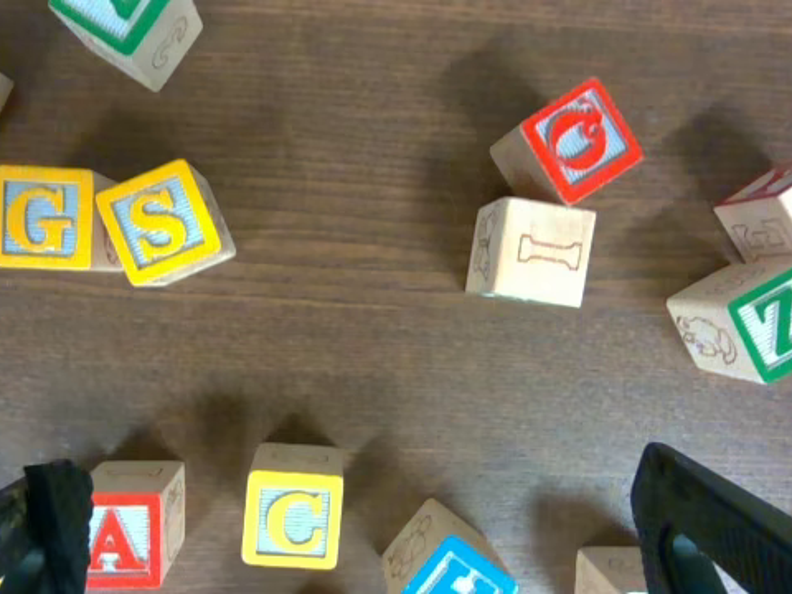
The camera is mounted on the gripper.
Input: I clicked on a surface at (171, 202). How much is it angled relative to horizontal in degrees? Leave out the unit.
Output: 3
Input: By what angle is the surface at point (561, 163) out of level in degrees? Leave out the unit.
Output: 1
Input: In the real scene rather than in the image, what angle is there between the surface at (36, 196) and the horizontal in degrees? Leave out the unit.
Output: 1
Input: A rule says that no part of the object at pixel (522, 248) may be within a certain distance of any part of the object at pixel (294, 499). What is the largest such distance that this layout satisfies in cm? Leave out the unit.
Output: 7.0
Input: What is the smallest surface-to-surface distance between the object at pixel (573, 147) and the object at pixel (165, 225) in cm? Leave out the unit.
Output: 9.4
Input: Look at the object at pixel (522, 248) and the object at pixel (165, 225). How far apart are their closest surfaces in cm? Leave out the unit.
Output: 8.0
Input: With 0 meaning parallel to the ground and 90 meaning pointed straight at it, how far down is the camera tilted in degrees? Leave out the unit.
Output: 82
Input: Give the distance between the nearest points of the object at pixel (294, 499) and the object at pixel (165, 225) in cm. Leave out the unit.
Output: 6.1
